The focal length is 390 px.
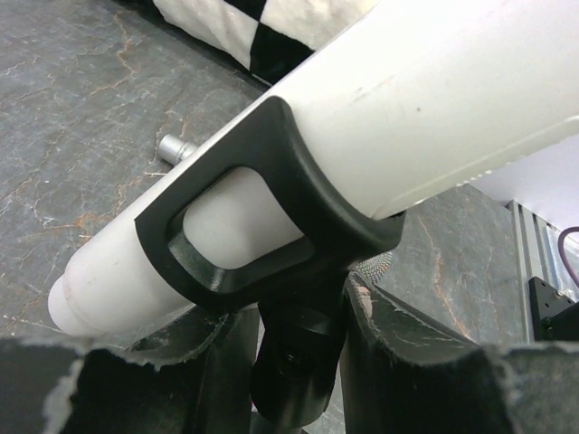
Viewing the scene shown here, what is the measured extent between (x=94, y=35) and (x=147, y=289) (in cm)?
48.2

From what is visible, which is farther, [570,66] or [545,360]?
[570,66]

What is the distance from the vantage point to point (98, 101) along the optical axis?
390 mm

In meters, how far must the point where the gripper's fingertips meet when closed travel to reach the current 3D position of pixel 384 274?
0.260

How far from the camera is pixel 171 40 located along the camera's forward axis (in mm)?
542

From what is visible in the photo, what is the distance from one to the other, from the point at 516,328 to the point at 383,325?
42.1 centimetres

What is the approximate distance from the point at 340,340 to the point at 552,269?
58.3 centimetres

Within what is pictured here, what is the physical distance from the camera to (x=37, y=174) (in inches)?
11.97

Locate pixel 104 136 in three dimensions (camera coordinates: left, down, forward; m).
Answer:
(0.168, -0.074, 0.361)

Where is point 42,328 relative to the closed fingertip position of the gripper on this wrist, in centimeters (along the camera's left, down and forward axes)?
(14.8, 4.6, 8.3)

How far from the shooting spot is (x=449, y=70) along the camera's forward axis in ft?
0.200

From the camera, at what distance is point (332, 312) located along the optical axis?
9.6cm

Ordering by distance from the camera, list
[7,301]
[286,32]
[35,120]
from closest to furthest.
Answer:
[7,301] < [35,120] < [286,32]

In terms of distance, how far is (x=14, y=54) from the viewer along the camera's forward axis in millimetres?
387

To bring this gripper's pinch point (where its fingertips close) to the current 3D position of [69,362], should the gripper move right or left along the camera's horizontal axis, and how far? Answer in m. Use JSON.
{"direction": "left", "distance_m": 0.023}

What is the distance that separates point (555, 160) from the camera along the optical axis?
0.613 m

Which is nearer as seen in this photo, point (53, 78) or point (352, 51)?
point (352, 51)

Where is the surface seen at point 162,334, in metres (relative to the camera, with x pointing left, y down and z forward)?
(0.026, 0.024, 0.081)

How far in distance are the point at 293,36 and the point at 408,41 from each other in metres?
0.444

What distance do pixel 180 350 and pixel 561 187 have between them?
29.01 inches

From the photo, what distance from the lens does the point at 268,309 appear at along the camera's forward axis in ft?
0.308

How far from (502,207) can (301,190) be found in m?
0.659

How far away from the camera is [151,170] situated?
35.7 centimetres

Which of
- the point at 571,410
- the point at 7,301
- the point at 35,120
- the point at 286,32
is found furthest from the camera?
the point at 286,32

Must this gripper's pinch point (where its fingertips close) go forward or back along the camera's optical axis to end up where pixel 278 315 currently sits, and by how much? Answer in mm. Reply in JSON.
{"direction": "back", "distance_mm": 57}

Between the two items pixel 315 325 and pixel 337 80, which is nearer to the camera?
pixel 337 80

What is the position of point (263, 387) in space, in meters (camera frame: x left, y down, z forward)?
(0.007, 0.046, 0.105)
